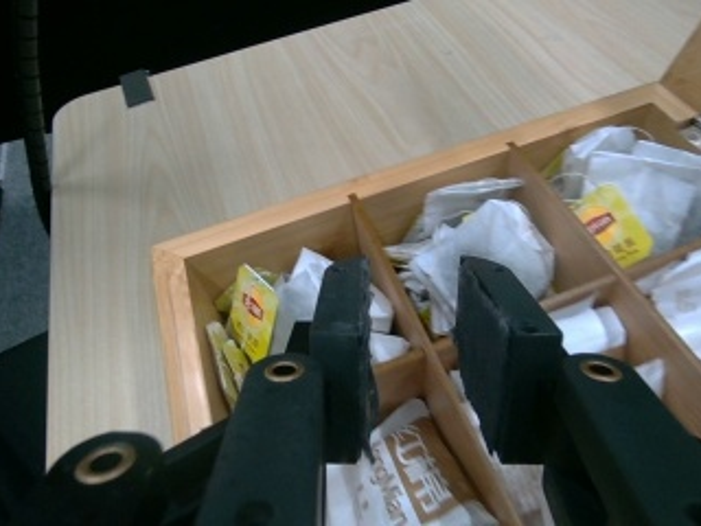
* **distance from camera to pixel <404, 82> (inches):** 13.8
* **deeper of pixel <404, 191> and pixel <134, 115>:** pixel <134, 115>
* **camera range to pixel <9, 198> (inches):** 49.8
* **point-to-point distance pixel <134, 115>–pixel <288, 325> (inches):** 10.8
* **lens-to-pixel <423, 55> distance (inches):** 14.4
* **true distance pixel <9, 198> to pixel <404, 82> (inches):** 51.2
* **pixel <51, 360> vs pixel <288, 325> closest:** pixel <288, 325>
